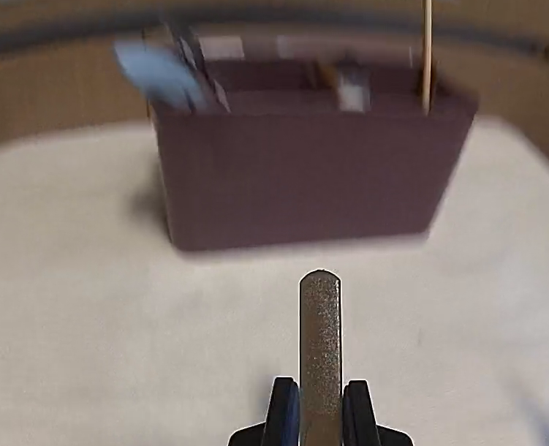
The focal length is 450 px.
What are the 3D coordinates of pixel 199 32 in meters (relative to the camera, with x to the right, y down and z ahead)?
(-0.070, -0.172, 0.376)

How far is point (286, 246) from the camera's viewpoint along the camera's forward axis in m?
0.28

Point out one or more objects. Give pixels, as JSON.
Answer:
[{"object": "metal spoon", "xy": [319, 363]}]

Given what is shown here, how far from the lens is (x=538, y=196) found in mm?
349

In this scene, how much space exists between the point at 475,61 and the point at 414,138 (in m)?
0.26

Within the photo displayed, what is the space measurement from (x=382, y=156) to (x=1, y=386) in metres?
0.24

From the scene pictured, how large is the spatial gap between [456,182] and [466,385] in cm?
20.4

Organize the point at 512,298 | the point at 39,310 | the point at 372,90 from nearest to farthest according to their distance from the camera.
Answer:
the point at 39,310 → the point at 512,298 → the point at 372,90

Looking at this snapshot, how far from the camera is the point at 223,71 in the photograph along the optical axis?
0.898ft

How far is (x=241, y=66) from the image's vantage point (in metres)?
0.27

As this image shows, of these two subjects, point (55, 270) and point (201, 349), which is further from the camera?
point (55, 270)

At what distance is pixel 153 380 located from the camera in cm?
20.6

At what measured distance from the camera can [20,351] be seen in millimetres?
212

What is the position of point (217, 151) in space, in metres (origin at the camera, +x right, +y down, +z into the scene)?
(-0.029, -0.037, 0.227)

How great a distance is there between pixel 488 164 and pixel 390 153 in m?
0.20

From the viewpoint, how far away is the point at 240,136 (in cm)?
22.4

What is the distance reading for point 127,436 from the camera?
7.13 inches

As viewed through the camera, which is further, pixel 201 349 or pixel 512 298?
pixel 512 298
